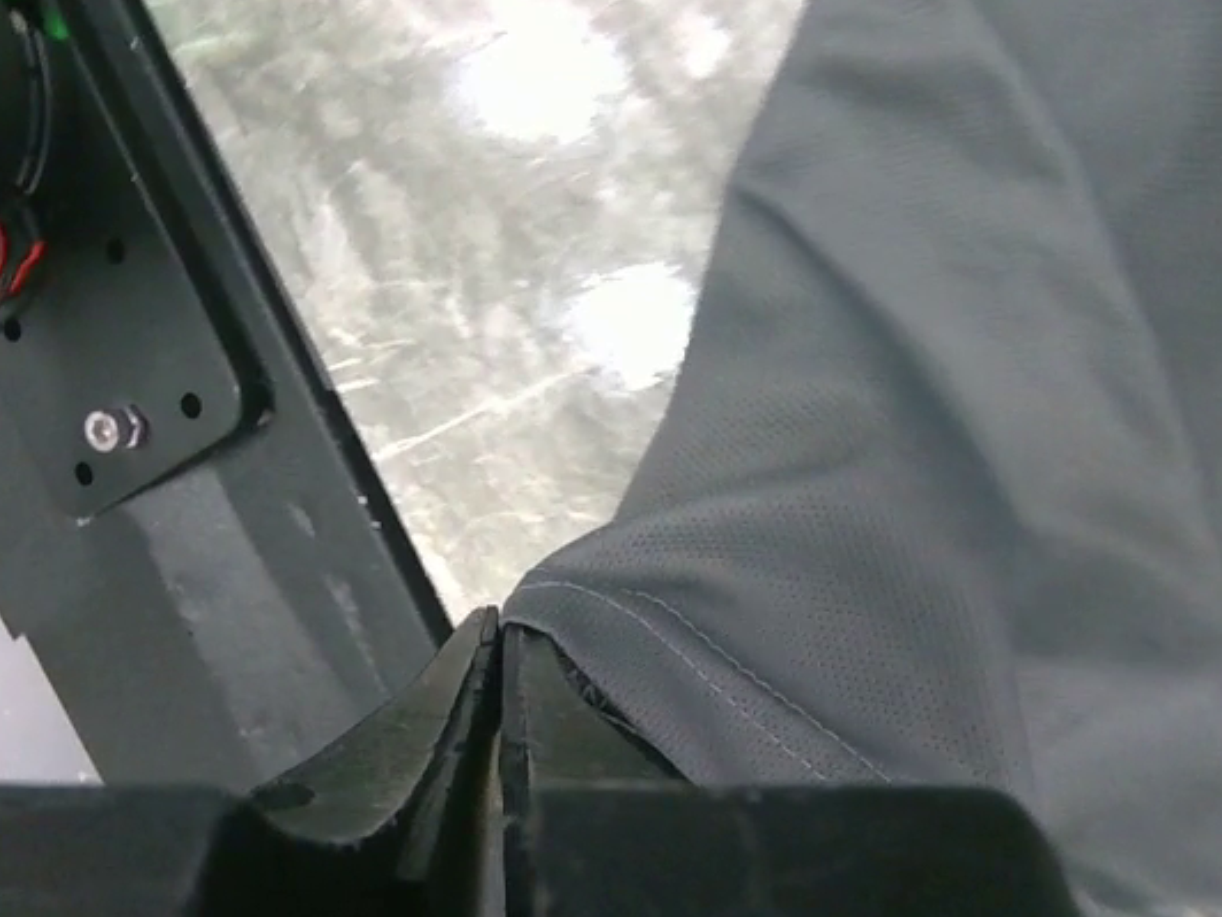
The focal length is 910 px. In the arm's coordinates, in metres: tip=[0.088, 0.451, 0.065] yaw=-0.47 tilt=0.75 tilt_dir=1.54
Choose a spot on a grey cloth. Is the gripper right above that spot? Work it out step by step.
Grey cloth: at (926, 538)
Spot straight below the gripper: (573, 575)
Gap right in the picture ~ 0.064 m
Gap up in the picture ~ 0.011 m
Picture right, in the arm's axes = (cos(yaw), sin(yaw)) = (cos(-0.47), sin(-0.47)) = (0.892, -0.453)
Picture up, in the arm's axes = (-sin(yaw), cos(yaw)) = (0.453, 0.892)
Move = gap right * picture right + gap up * picture up = 0.064 * (0.892, -0.453) + 0.011 * (0.453, 0.892) = (0.062, -0.019) m
Target = tip + move = (0.088, 0.451) + (0.062, -0.019) = (0.150, 0.432) m
Distance to move = sqrt(0.062**2 + (-0.019)**2) = 0.065 m
Lined up (within 0.02 m)? 0.065 >= 0.02, so no
